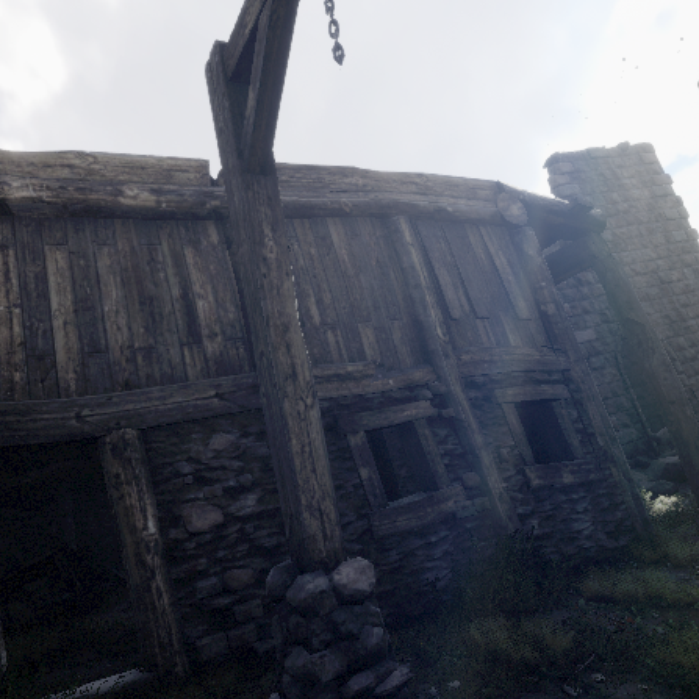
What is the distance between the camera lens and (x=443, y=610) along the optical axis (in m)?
5.14

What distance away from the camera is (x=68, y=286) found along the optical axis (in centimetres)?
519

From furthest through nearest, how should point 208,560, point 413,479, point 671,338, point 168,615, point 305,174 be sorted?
point 671,338 → point 413,479 → point 305,174 → point 208,560 → point 168,615

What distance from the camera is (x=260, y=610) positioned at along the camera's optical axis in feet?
15.2

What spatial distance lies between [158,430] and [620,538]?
21.1ft

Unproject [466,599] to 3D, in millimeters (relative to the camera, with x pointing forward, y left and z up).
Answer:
(5620, -1375, -2936)

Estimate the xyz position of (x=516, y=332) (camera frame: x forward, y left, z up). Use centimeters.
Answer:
(765, -249, 22)

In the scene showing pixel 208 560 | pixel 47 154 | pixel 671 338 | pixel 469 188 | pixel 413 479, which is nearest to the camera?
pixel 208 560

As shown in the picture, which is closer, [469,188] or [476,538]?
[476,538]

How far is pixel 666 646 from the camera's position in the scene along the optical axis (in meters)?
3.82

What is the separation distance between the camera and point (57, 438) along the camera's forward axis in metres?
4.52

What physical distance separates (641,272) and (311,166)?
501 inches

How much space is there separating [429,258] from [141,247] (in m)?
3.88

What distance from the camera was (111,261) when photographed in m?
5.50

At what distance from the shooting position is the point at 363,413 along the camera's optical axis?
596 cm

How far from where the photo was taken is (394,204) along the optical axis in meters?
7.45

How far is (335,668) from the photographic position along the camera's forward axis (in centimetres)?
278

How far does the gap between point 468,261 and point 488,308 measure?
79 cm

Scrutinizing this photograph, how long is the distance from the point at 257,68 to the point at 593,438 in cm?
675

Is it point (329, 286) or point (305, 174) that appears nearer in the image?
point (329, 286)

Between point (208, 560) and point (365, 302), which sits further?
point (365, 302)

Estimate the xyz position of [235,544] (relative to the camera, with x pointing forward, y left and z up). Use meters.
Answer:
(4.81, 1.15, -1.97)

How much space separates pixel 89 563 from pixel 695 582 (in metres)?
9.10
